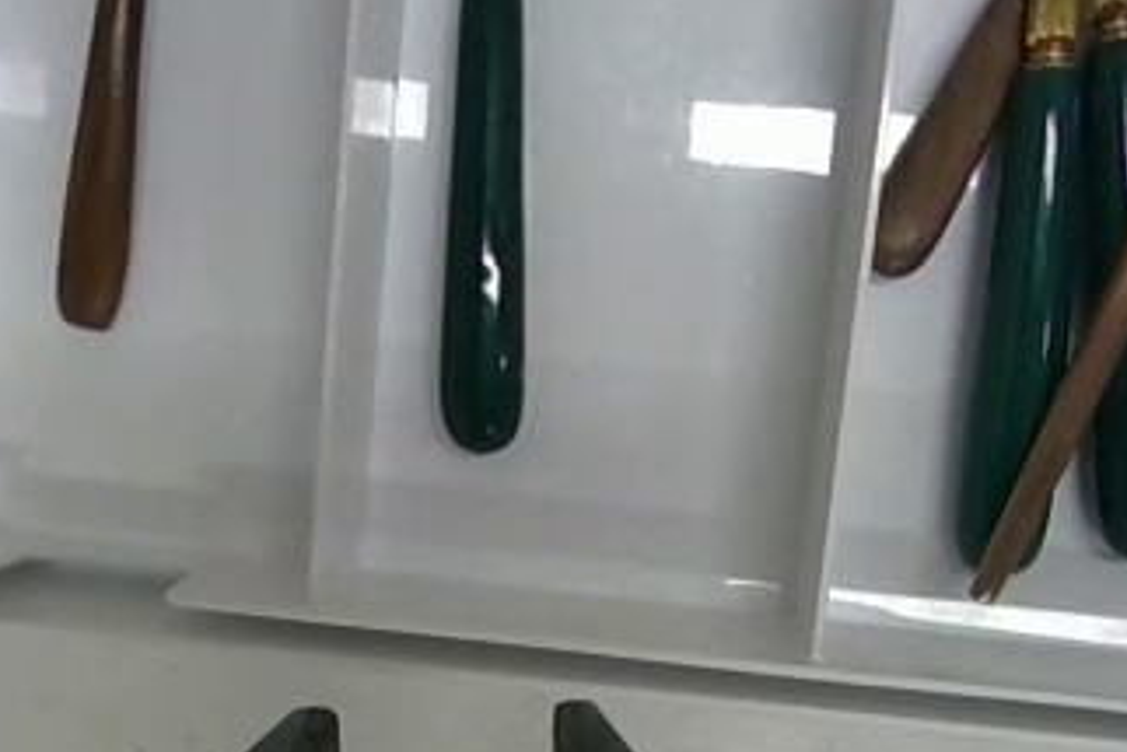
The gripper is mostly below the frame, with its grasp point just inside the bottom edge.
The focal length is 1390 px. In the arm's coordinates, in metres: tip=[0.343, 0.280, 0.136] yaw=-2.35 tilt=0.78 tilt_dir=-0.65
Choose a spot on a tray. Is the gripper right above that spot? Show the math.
Tray: at (596, 610)
Where the gripper would land: (535, 611)
Offset right in the picture ≈ 0.009 m
Offset up in the picture ≈ -0.001 m
Picture right, in the arm's axes = (cos(yaw), sin(yaw)) = (cos(-2.35), sin(-2.35)) = (-0.703, -0.711)
Picture up, in the arm's axes = (-sin(yaw), cos(yaw)) = (0.711, -0.703)
Move = offset right * picture right + offset up * picture up = 0.009 * (-0.703, -0.711) + (-0.001) * (0.711, -0.703) = (-0.007, -0.006) m
Target = tip + move = (0.343, 0.280) + (-0.007, -0.006) = (0.336, 0.274) m
Length of the move = sqrt((-0.007)^2 + (-0.006)^2) = 0.009 m
Lined up (within 0.02 m)? 0.009 < 0.02, so yes
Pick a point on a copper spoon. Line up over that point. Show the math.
Copper spoon: at (113, 57)
Where the gripper would land: (535, 611)
Offset right in the picture ≈ -0.073 m
Offset up in the picture ≈ 0.097 m
Picture right, in the arm's axes = (cos(yaw), sin(yaw)) = (cos(-2.35), sin(-2.35)) = (-0.703, -0.711)
Picture up, in the arm's axes = (-sin(yaw), cos(yaw)) = (0.711, -0.703)
Move = offset right * picture right + offset up * picture up = -0.073 * (-0.703, -0.711) + 0.097 * (0.711, -0.703) = (0.120, -0.016) m
Target = tip + move = (0.343, 0.280) + (0.120, -0.016) = (0.463, 0.264) m
Length of the move = sqrt(0.120^2 + (-0.016)^2) = 0.121 m
Already lined up (within 0.02 m)? 0.121 >= 0.02, so no
